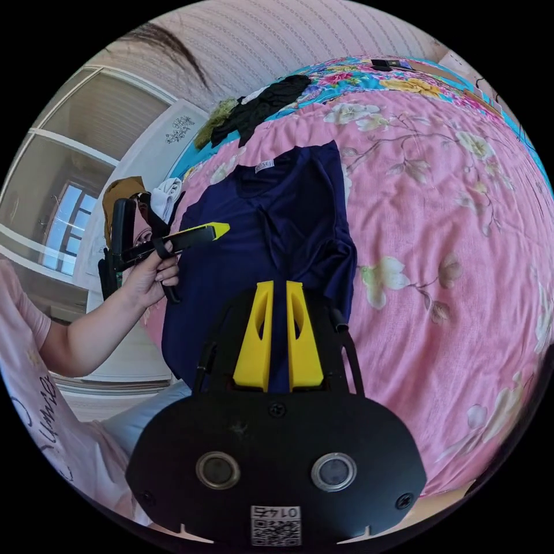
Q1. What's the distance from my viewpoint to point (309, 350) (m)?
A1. 0.070 m.

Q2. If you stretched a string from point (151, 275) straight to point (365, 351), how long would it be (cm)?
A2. 31.5 cm.

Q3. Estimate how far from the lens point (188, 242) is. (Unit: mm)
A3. 222 mm.

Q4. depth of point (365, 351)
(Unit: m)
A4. 0.149 m.

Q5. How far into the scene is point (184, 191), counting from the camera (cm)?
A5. 61.7 cm.

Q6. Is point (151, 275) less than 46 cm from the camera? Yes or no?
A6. Yes.

